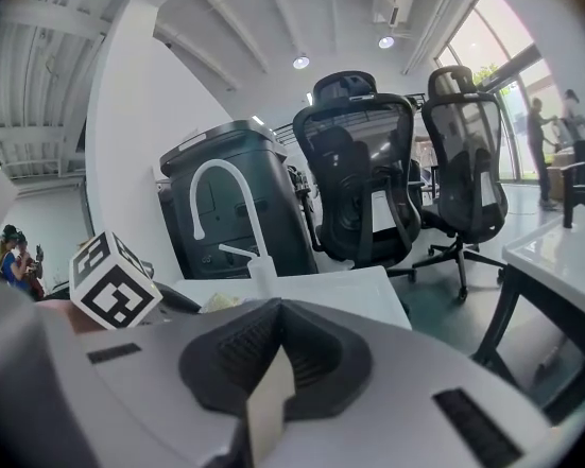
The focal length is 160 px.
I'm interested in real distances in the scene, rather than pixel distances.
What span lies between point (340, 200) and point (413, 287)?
2.538 ft

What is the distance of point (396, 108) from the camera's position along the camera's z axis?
0.468 m

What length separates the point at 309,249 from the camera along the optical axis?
2.561 feet

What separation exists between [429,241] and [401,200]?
3.801ft

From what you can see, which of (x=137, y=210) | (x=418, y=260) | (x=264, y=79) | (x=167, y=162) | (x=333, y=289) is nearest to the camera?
(x=333, y=289)

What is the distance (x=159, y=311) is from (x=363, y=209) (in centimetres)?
65.4

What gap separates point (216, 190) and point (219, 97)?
568.7 cm

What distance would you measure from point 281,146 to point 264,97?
5354 millimetres

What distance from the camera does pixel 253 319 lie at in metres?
0.079

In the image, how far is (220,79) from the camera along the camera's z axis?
3.331 metres

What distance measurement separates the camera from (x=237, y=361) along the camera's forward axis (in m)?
0.067

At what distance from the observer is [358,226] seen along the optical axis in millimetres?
665

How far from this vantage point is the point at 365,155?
56.5cm

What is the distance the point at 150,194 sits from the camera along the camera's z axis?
1.618 ft

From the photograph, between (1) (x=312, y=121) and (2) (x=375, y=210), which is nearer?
(1) (x=312, y=121)

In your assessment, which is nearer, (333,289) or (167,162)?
(333,289)

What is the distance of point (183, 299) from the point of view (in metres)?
0.220

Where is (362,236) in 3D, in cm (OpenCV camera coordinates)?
(27.9, 1.1, 61.2)

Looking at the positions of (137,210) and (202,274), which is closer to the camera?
(137,210)

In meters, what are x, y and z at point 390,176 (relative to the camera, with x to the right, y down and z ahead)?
(0.389, -0.222, 0.558)

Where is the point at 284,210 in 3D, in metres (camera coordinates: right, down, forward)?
(-0.033, -0.090, 0.610)

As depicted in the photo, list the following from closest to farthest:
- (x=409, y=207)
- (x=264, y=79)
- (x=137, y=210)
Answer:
(x=137, y=210), (x=409, y=207), (x=264, y=79)

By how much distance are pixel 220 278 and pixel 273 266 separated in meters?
0.412
